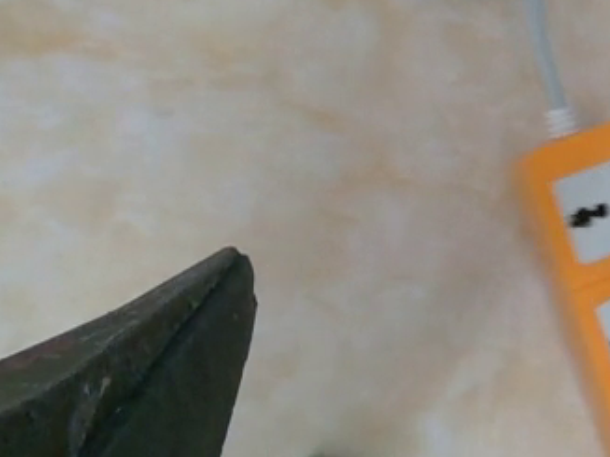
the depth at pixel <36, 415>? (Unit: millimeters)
85 mm
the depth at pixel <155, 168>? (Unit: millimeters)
359 mm
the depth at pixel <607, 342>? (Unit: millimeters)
294 mm
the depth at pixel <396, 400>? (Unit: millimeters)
336 mm
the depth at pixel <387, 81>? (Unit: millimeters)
354 mm
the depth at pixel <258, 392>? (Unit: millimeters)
343 mm
